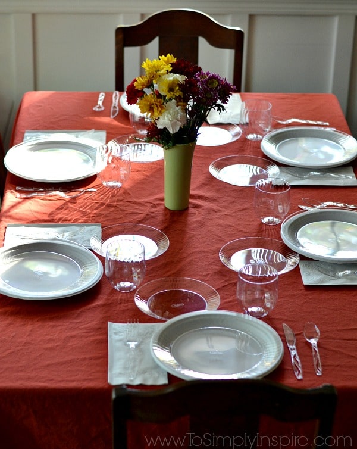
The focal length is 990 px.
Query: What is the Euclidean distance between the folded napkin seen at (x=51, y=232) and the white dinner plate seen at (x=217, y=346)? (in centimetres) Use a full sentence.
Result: A string stretched from the folded napkin seen at (x=51, y=232) to the white dinner plate seen at (x=217, y=346) would measure 57.9 centimetres.
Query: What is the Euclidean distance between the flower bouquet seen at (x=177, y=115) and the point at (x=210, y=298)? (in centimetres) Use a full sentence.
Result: A string stretched from the flower bouquet seen at (x=177, y=115) to the point at (x=210, y=298) would measure 42.5 centimetres.
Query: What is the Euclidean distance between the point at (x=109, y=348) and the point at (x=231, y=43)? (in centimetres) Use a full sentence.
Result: A string stretched from the point at (x=109, y=348) to the point at (x=231, y=43) would measure 155.6 centimetres.
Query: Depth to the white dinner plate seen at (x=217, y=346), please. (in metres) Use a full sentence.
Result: From the viewpoint of this photo, the white dinner plate seen at (x=217, y=346) is 1.966 metres away.
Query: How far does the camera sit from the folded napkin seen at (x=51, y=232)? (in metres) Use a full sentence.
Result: The folded napkin seen at (x=51, y=232) appears at a camera distance of 2.346 metres.
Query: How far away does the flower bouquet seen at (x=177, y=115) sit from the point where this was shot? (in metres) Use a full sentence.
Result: The camera sees the flower bouquet seen at (x=177, y=115) at a depth of 2.231 metres.
